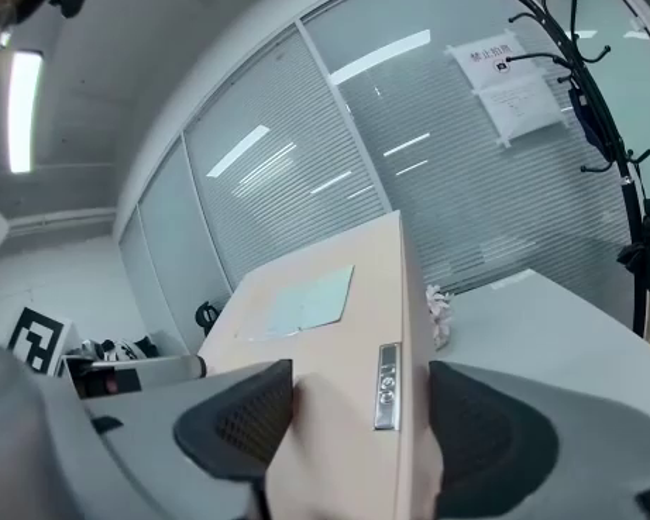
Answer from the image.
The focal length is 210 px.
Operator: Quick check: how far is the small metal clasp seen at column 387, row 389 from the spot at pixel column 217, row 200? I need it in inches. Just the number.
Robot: 55.4
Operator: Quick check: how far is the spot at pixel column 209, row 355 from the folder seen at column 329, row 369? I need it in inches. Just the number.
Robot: 4.9
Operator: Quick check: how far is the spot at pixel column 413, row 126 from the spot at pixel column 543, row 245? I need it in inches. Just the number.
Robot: 27.5
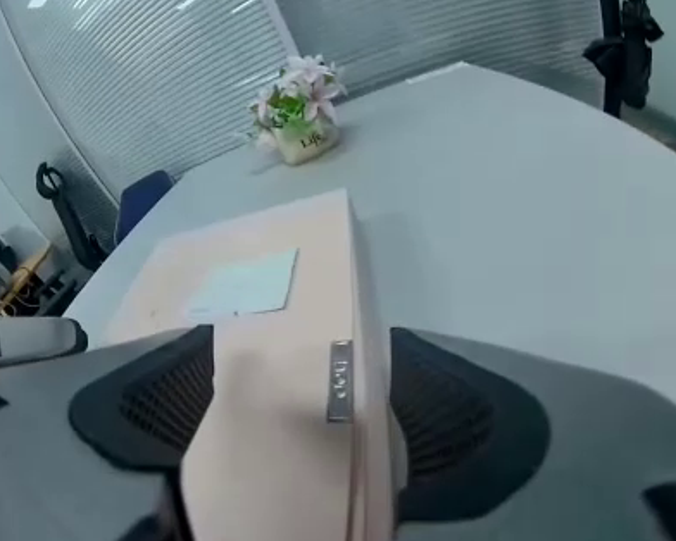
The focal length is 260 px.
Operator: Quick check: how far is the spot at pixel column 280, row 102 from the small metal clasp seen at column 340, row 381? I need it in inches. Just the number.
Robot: 15.5
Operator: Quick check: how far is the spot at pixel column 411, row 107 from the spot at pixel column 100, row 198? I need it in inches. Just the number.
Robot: 54.1
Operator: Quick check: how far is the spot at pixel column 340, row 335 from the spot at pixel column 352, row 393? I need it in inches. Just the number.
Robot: 1.2
